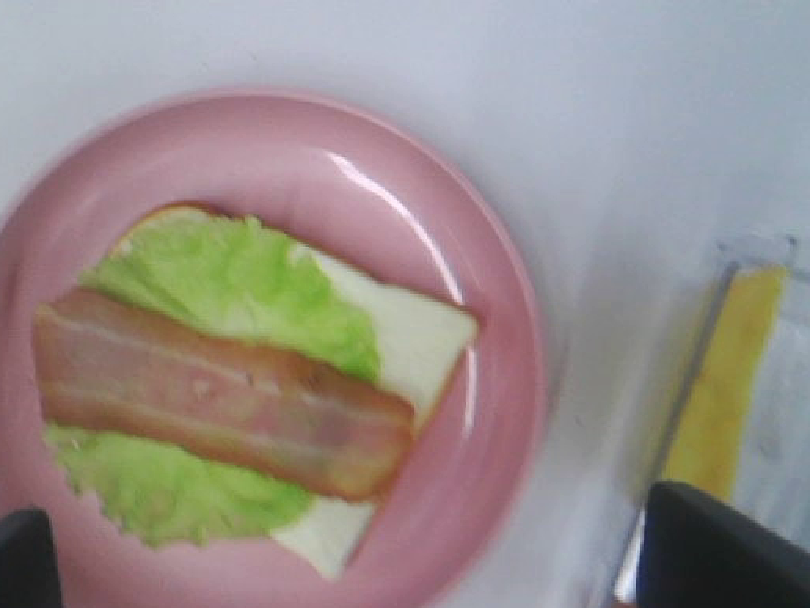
lateral correction for the bacon strip located at 225,393	left
forward fingertip travel left to the bacon strip located at 225,393	142 millimeters
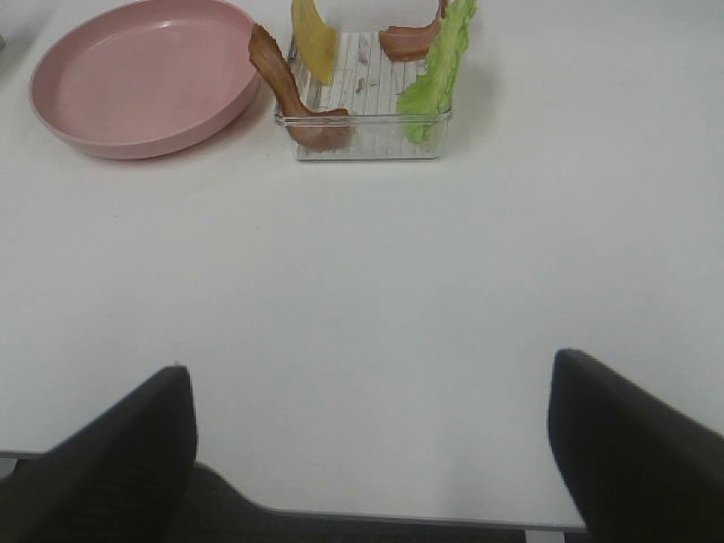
forward fingertip travel left to the filling tray located at 362,141	324 millimeters
